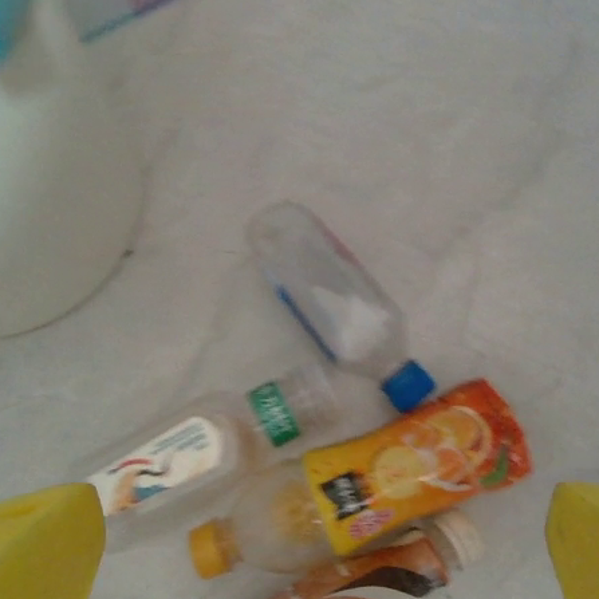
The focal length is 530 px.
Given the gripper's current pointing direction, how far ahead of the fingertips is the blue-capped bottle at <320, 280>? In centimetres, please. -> 25.0 centimetres
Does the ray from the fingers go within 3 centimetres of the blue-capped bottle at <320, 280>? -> nope
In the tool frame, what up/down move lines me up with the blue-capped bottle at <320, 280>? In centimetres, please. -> down by 6.0 centimetres
